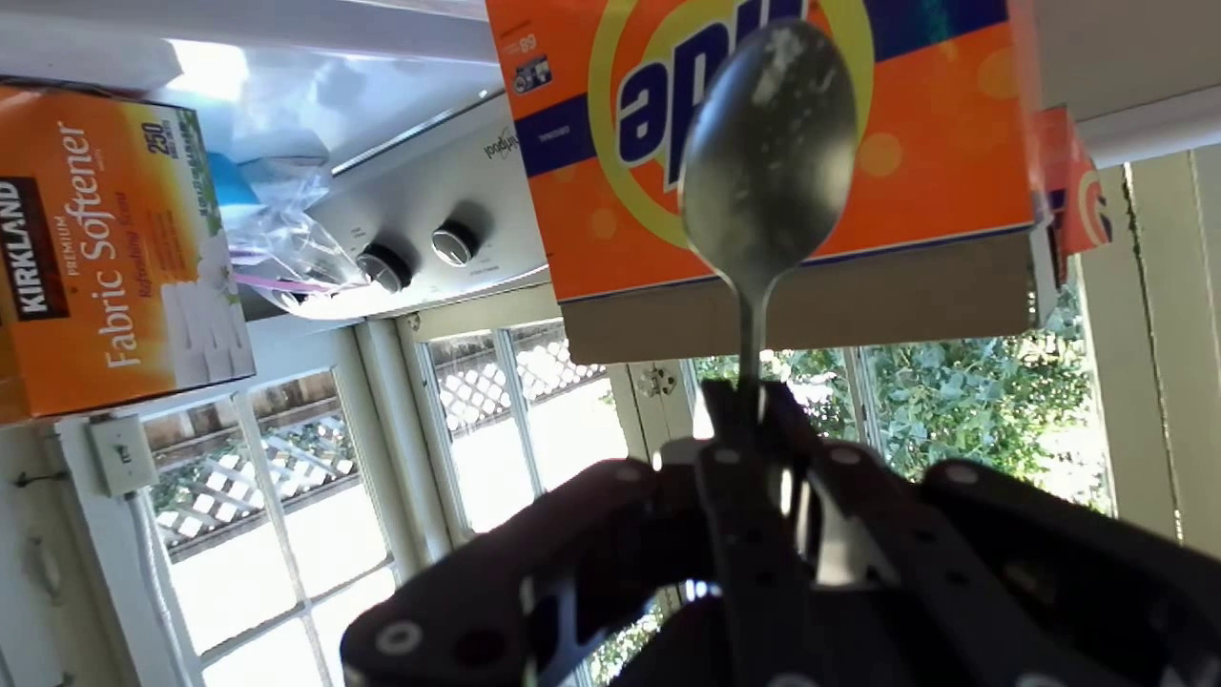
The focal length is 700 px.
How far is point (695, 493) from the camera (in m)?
0.124
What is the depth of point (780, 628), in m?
0.077
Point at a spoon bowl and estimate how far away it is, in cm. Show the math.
Location: (772, 152)
Endpoints: (685, 145), (839, 217)
Apparent span = √((839 − 685)² + (217 − 145)²) = 170 px
Real span ≈ 3.6 cm
Distance = focal length × real span ÷ apparent span = 700 × 3.6 ÷ 170 = 14.8 cm
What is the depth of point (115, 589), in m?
1.159
